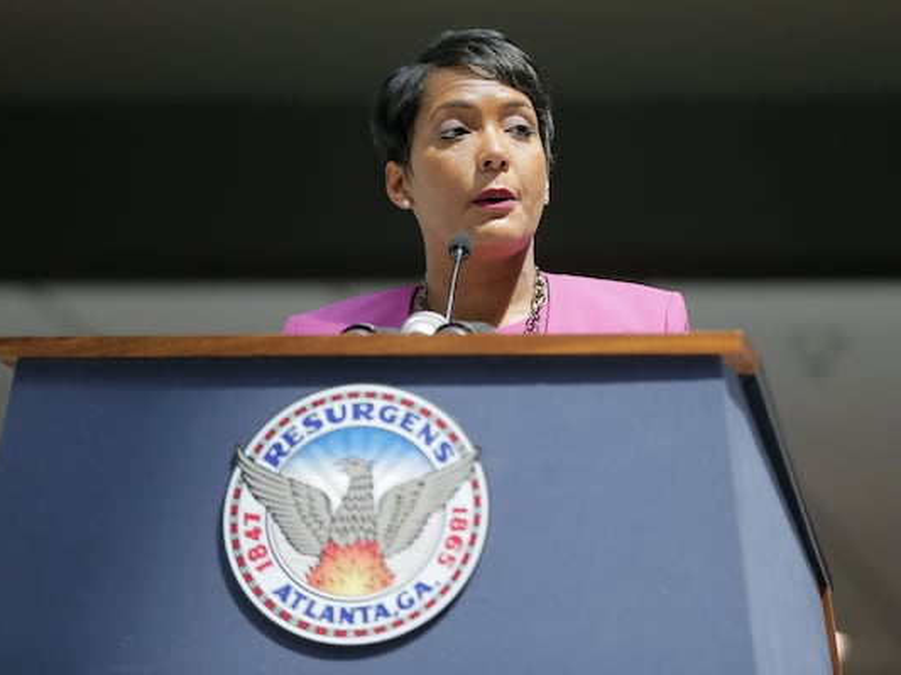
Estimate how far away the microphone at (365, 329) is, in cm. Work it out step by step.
Opposite edges: (341, 330), (398, 330)
True size across the view ≈ 6.0 cm
Size in pixels = 398 − 341 = 57 px
Focal length ≈ 5640 px
Depth = focal length × true size / size in pixels = 5640 × 6.0 / 57 = 593.7 cm
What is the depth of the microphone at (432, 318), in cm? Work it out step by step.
Opposite edges: (466, 235), (409, 333)
True size across the view ≈ 12.2 cm
Size in pixels = √((466 − 409)² + (333 − 235)²) = 113 px
Depth = focal length × true size / size in pixels = 5640 × 12.2 / 113 = 608.9 cm
